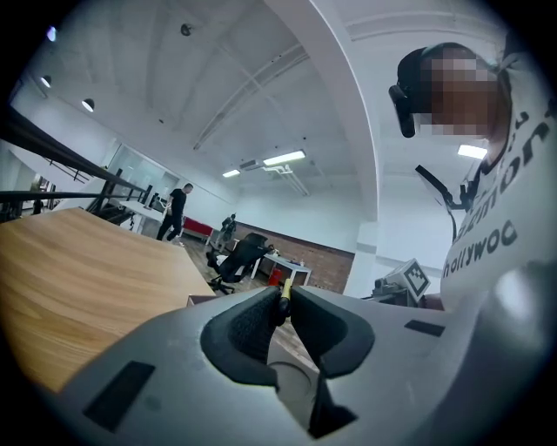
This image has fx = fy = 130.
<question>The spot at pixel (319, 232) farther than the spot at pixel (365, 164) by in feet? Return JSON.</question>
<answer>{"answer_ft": 6.8}</answer>
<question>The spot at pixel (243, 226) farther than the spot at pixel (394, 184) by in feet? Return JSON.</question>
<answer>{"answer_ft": 9.5}</answer>
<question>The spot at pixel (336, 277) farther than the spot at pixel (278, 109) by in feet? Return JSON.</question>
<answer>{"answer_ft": 3.1}</answer>
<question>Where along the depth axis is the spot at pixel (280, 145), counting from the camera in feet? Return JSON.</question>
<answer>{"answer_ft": 10.3}</answer>
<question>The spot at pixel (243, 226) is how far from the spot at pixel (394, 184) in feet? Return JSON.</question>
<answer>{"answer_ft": 16.9}</answer>
